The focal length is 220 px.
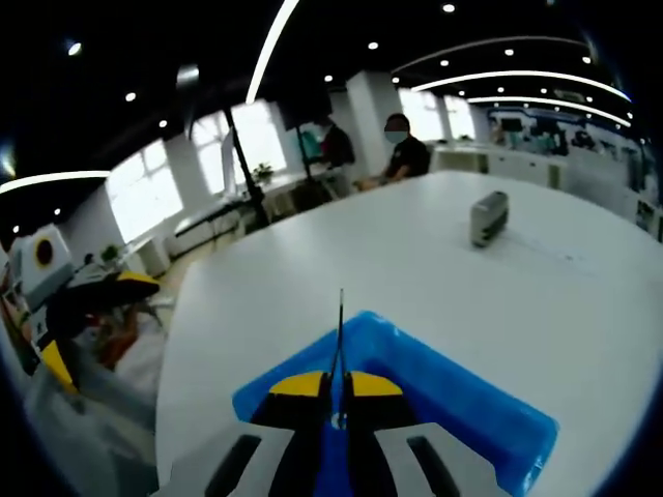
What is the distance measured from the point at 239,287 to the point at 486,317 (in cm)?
37.2

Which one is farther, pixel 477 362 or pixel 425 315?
pixel 425 315

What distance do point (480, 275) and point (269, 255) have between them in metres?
0.396

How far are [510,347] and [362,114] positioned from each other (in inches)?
160.31

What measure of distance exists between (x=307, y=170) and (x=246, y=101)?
297.6 centimetres

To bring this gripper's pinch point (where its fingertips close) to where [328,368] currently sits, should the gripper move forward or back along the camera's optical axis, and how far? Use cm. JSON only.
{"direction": "forward", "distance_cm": 2.4}

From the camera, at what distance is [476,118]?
164.96 inches

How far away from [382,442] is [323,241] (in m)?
0.418

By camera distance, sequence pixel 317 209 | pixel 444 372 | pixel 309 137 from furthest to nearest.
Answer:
pixel 309 137, pixel 317 209, pixel 444 372

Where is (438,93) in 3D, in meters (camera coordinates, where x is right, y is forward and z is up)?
(2.631, 3.847, 4.306)

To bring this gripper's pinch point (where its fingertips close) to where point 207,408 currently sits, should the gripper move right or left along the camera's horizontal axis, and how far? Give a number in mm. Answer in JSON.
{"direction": "left", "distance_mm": 131}

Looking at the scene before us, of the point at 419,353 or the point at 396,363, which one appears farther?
the point at 396,363

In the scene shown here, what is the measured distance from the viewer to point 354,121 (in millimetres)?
3712

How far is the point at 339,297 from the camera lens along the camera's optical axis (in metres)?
0.279

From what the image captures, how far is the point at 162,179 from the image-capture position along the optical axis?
9.373 ft

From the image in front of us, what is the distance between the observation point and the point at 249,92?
101.66 inches

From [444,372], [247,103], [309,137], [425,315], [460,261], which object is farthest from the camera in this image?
[247,103]

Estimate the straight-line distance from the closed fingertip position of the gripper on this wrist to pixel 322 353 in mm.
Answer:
26

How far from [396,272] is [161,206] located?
4.399m

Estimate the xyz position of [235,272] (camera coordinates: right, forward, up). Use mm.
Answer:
(-205, 423, -19)

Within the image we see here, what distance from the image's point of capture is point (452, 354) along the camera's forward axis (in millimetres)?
165

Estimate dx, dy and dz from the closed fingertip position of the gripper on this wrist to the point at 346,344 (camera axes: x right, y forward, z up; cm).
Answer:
(0.5, 3.3, 0.1)

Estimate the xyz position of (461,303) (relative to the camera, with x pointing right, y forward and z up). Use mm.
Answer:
(141, 213, -45)

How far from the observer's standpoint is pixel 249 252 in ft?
1.668

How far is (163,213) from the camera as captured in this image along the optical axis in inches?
121.39

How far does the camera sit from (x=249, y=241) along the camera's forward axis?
58.5 centimetres

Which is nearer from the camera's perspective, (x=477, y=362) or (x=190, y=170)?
(x=477, y=362)
